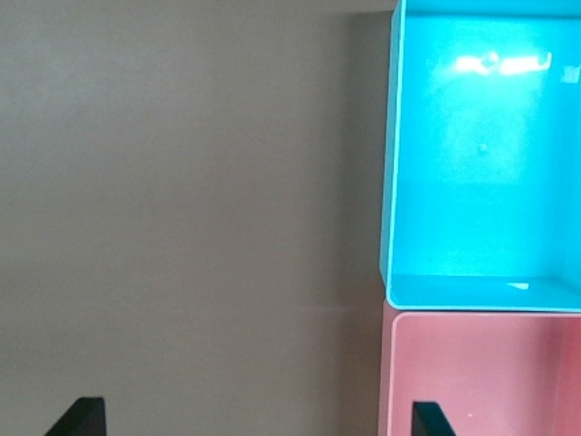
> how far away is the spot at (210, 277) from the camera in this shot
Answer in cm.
about 61.1 centimetres
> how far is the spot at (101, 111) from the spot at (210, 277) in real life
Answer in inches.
about 8.9 inches
